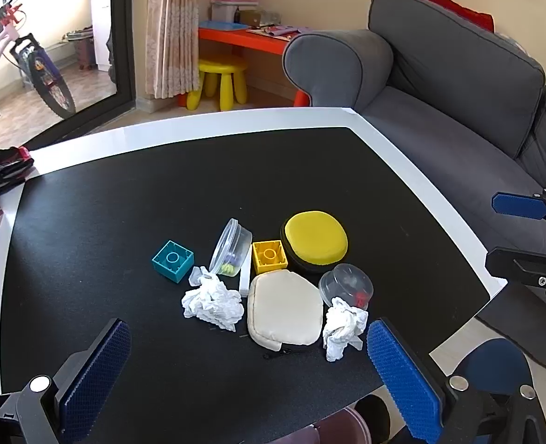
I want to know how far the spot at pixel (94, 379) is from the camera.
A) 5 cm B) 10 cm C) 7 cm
C
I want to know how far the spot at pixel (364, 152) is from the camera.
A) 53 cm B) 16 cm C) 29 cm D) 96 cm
A
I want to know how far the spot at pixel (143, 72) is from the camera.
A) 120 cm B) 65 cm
A
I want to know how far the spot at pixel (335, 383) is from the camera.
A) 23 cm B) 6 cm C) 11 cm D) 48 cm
A
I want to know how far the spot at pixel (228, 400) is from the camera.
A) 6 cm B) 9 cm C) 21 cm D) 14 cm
C
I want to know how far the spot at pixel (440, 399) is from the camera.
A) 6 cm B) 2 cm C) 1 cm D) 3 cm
A
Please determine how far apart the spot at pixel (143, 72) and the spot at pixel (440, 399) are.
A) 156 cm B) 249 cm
A
